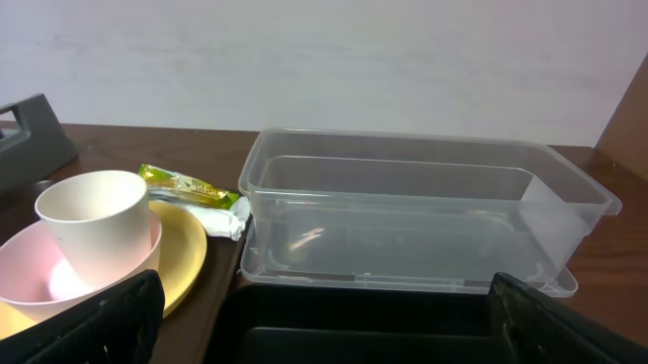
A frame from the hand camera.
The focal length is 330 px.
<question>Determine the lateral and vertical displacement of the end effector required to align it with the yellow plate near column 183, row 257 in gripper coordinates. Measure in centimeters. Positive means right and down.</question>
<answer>[-13.0, 12.3]</answer>
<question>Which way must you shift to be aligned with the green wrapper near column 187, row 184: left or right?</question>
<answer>left</answer>
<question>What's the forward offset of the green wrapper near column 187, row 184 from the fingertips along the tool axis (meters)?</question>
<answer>0.281</answer>
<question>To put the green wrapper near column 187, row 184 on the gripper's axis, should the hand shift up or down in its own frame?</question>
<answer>down</answer>
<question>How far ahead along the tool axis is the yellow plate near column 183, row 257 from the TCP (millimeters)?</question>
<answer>178</answer>
